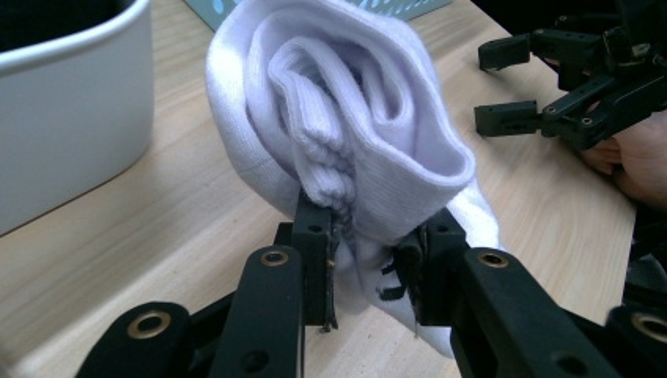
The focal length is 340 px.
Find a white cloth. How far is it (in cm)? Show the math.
Pixel: (329, 114)
Opposite edges: (278, 208), (453, 130)
Span in pixels = sqrt((453 - 278)**2 + (208 - 130)**2) = 192 px
Real span ~ 5.1 cm
Distance from the camera = focal length * real span / span in pixels = 340 * 5.1 / 192 = 9.0 cm
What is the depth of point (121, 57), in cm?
9.8
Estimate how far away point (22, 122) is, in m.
0.089
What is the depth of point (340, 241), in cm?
9.6
